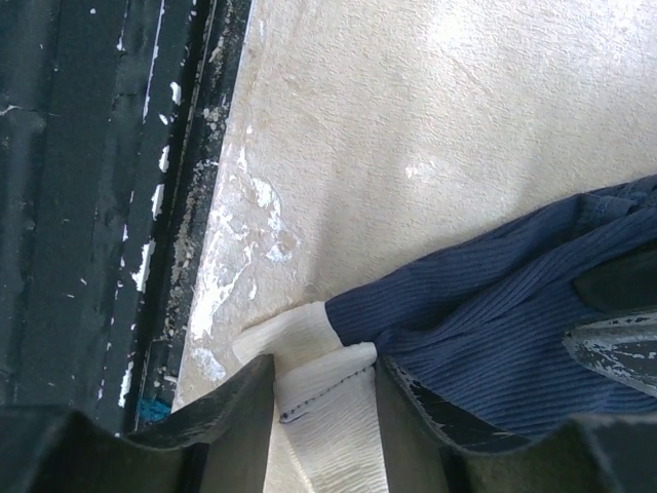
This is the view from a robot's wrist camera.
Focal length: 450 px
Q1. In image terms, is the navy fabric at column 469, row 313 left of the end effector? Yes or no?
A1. no

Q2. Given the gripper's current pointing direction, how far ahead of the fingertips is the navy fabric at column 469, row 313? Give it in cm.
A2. 0.5 cm

